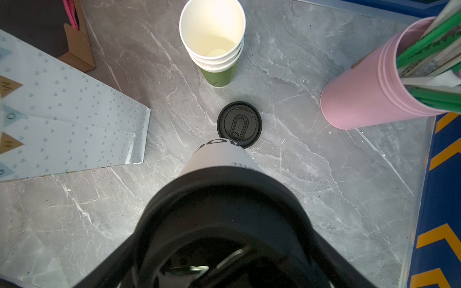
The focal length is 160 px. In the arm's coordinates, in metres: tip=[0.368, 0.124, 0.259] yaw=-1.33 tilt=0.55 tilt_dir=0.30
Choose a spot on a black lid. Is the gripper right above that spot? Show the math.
Black lid: at (239, 125)
Spot straight below the gripper: (230, 177)
Error right in the picture ~ 0.016 m
Error up in the picture ~ 0.098 m
Picture right, in the arm's axes = (cos(yaw), sin(yaw)) = (cos(-1.33), sin(-1.33)) = (0.238, -0.971)
Picture up, in the arm's axes = (-sin(yaw), cos(yaw)) = (0.971, 0.238)
Move = error right * picture right + error up * picture up = 0.016 * (0.238, -0.971) + 0.098 * (0.971, 0.238) = (0.099, 0.008) m
New position = tip + move = (0.368, 0.124) + (0.099, 0.008) = (0.467, 0.132) m
Length of the move = sqrt(0.099**2 + 0.008**2) = 0.099 m
Lined up (within 0.02 m)? 0.099 >= 0.02, so no
